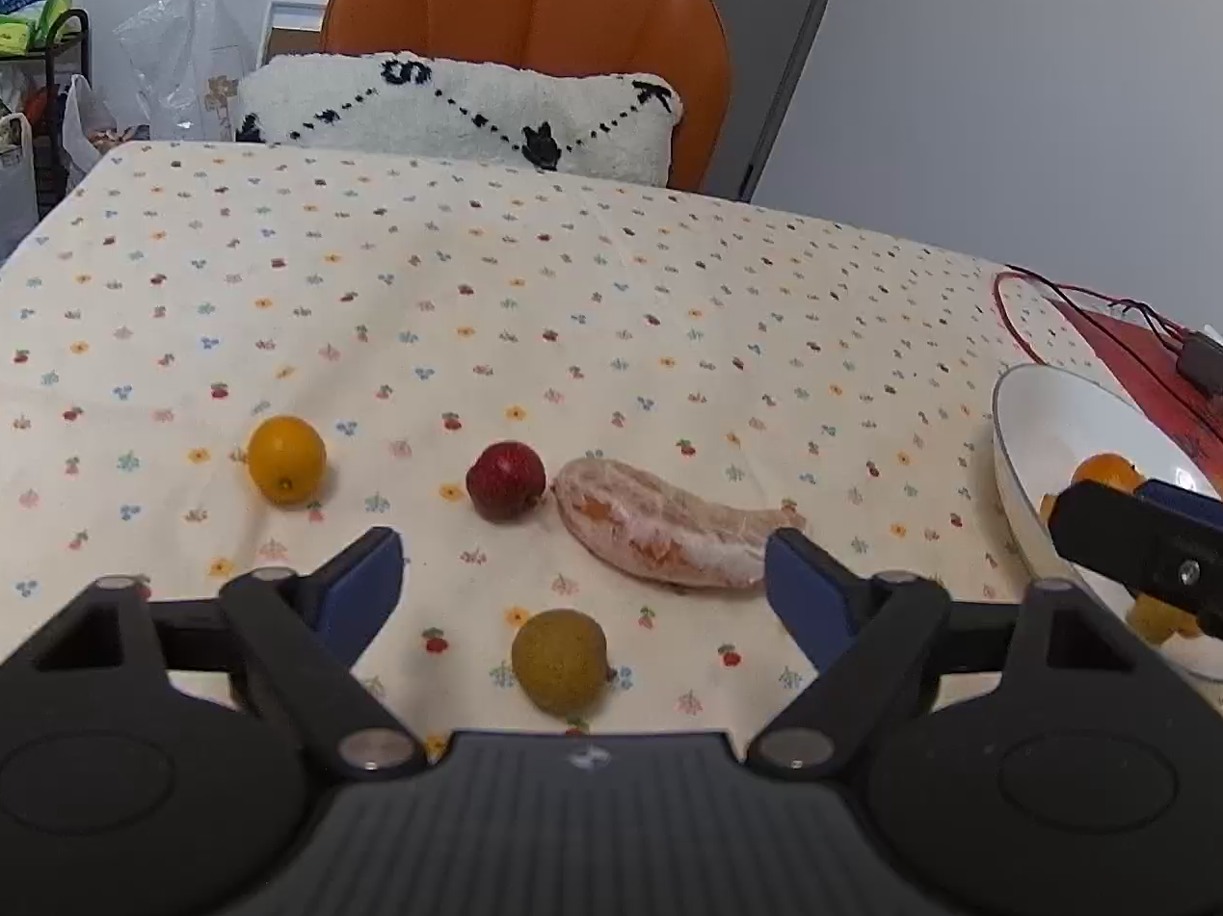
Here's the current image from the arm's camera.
Q: Suppose the wrist-camera picture is spun 180 degrees. Of the red fruit near 506,481 or the yellow-green fruit near 559,661, which ends up closer to the image's top?
A: the yellow-green fruit
Q: If the gripper ignored the item closer to the image's top edge, which of the yellow-green fruit near 559,661 or the red fruit near 506,481 would it pick?
A: the yellow-green fruit
